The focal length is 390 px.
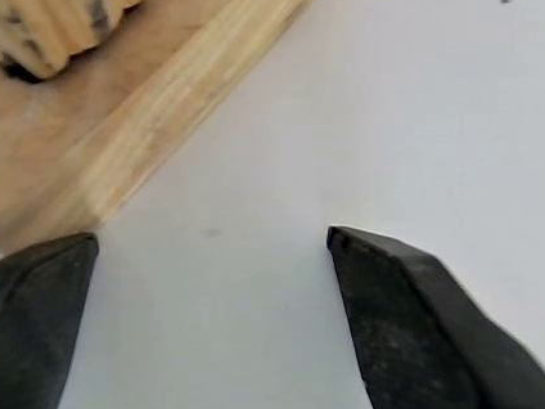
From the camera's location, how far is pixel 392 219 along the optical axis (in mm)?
108

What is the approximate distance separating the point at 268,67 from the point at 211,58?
2.5cm

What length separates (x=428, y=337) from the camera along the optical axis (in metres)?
0.065

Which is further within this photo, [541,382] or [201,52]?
[201,52]

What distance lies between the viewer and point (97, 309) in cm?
9.0

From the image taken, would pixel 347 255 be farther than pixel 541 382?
Yes

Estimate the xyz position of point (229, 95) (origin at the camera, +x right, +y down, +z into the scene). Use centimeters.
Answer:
(-1.3, -3.3, 11.7)

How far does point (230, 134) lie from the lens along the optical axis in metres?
0.113

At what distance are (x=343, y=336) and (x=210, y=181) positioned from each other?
5.2cm

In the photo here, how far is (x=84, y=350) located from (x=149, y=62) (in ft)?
0.247

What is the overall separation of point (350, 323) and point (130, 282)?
5.3 cm

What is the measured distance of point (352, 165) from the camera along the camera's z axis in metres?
0.113

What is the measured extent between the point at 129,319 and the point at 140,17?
0.083 meters

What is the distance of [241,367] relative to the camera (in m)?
0.090

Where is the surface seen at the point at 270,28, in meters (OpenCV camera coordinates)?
(-0.001, -0.055, 0.121)

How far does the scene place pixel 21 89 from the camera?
3.53 inches

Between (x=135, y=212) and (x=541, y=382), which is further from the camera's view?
(x=135, y=212)

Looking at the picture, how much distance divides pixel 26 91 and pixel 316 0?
99 millimetres

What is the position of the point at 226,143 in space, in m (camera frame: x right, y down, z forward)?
(-0.013, -0.018, 0.112)

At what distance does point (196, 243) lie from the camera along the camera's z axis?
0.100m

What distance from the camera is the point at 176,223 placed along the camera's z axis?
0.101m
